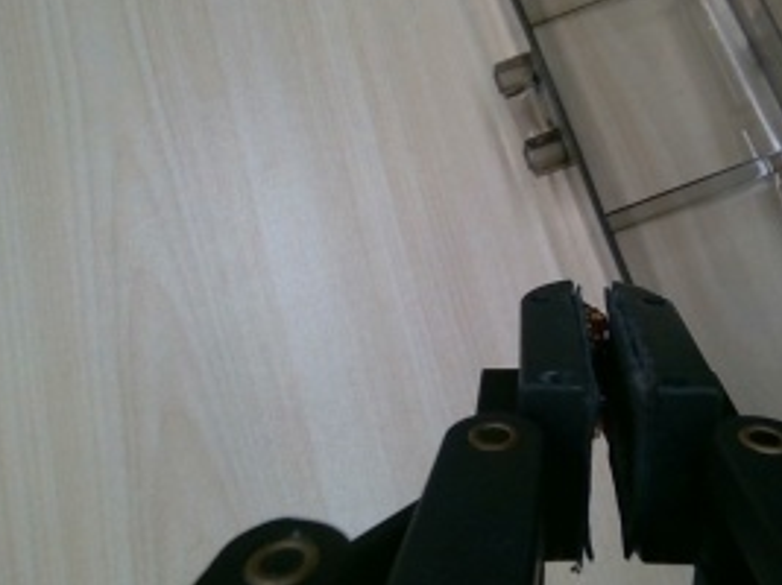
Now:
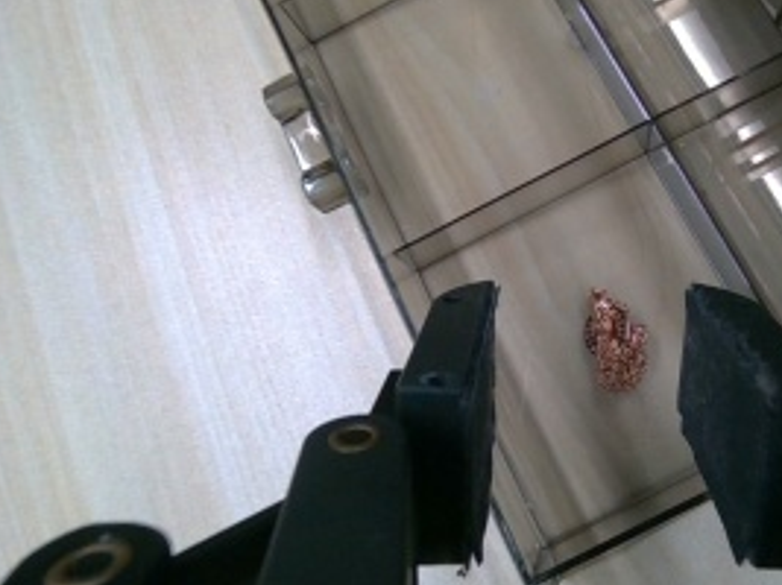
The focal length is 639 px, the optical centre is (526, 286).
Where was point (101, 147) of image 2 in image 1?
[328, 98]
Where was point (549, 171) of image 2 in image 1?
[723, 165]
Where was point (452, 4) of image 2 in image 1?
[645, 12]
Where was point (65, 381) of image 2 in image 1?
[288, 293]
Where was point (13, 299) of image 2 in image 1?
[245, 219]
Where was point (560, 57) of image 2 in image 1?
[736, 69]
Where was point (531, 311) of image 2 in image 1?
[695, 281]
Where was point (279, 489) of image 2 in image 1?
[468, 405]
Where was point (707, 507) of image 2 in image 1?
out of view
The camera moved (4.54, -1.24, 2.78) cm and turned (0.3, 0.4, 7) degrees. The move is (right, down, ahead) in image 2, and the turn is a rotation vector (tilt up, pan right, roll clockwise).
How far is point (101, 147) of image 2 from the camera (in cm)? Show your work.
Same point in image 1: (328, 98)
Lens distortion: small
With the camera's turn undone = (328, 98) rotated by (-0.3, -0.4, -7) degrees = (302, 127)
Parallax in x = 302 - 101 = 201 px
Pixels from centre = 302 - 526 = -224 px
Depth = (focal length * move right - pixels from centre * move ahead) / parallax = (639 * 4.54 - (-224) * 2.78) / 201 = (2901.06 - (-622.72)) / 201 = 3523.78 / 201 = 17.5 cm
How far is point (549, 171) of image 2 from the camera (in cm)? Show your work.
Same point in image 1: (723, 165)
Lens distortion: small
With the camera's turn undone = (723, 165) rotated by (-0.3, -0.4, -7) degrees = (702, 146)
Parallax in x = 702 - 549 = 153 px
Pixels from centre = 702 - 526 = 176 px
Depth = (focal length * move right - pixels from centre * move ahead) / parallax = (639 * 4.54 - 176 * 2.78) / 153 = (2901.06 - 489.28) / 153 = 2411.78 / 153 = 15.8 cm
